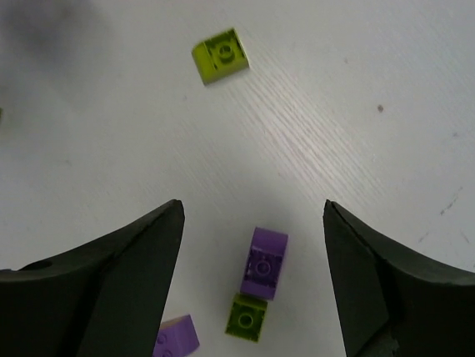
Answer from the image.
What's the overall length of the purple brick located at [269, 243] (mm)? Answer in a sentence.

The estimated length of the purple brick located at [269, 243] is 60 mm.

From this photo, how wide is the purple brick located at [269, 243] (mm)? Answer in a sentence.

Side to side, the width of the purple brick located at [269, 243] is about 30 mm.

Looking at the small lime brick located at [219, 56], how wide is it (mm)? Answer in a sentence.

A gripper closing on the small lime brick located at [219, 56] needs an opening of about 45 mm.

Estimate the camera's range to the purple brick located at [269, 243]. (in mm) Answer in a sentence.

Along the camera's viewing axis, the purple brick located at [269, 243] is 293 mm out.

